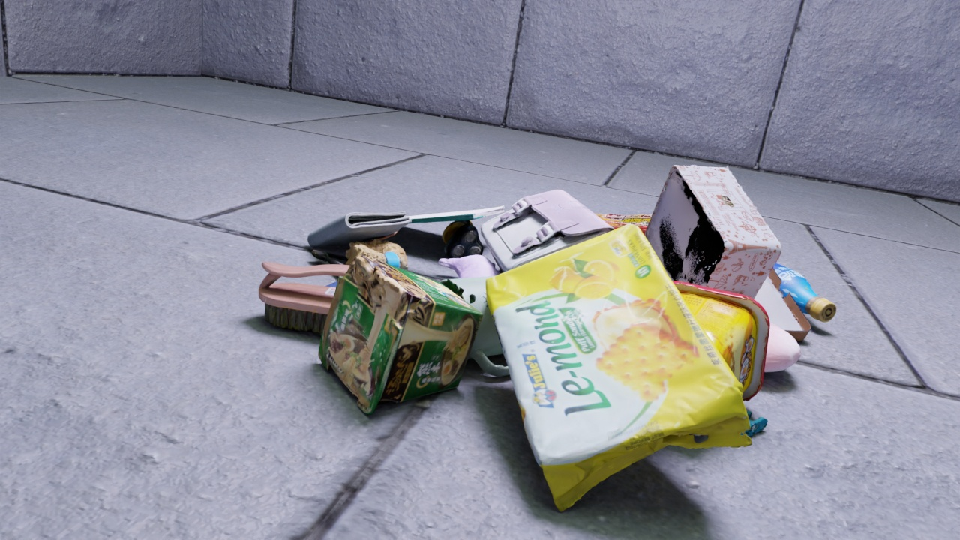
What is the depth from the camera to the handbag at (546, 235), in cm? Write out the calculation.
Opposite edges: (483, 253), (592, 210)
Actual span across the line of sight: about 15.5 cm
Span in the image = sqrt((592 - 483)^2 + (253 - 210)^2) = 117 px
Focal length: about 690 px
Depth = focal length * actual span / span in the image = 690 * 15.5 / 117 = 91.4 cm
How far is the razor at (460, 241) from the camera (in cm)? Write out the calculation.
Opposite edges: (442, 239), (479, 239)
Actual span across the line of sight: about 5.8 cm
Span in the image = 479 - 442 = 37 px
Depth = focal length * actual span / span in the image = 690 * 5.8 / 37 = 108.2 cm
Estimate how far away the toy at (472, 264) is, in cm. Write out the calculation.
Opposite edges: (440, 264), (492, 263)
Actual span across the line of sight: about 6.9 cm
Span in the image = sqrt((492 - 440)^2 + (264 - 263)^2) = 52 px
Depth = focal length * actual span / span in the image = 690 * 6.9 / 52 = 91.6 cm
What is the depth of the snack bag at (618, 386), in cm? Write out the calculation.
Opposite edges: (577, 243), (651, 455)
Actual span across the line of sight: about 18.8 cm
Span in the image = sqrt((651 - 577)^2 + (455 - 243)^2) = 225 px
Depth = focal length * actual span / span in the image = 690 * 18.8 / 225 = 57.7 cm
